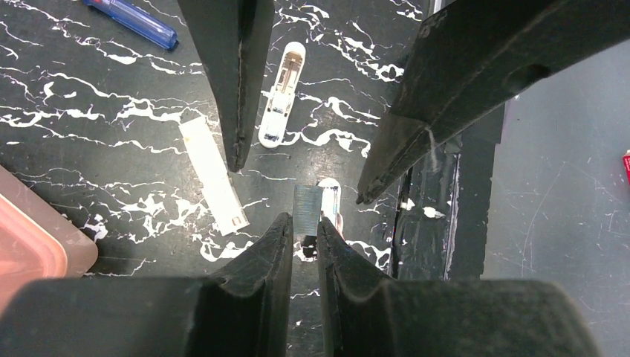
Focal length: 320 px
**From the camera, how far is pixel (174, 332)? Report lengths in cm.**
It's 3.0 centimetres away.

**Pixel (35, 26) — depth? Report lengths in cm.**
Its depth is about 32.6 centimetres.

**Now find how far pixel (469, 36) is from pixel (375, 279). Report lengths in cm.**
About 6.4 centimetres apart.

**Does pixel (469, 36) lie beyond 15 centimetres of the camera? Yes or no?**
no

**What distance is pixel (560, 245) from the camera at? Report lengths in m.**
It's roughly 0.447 metres from the lens.

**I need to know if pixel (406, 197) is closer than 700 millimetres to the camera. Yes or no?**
yes

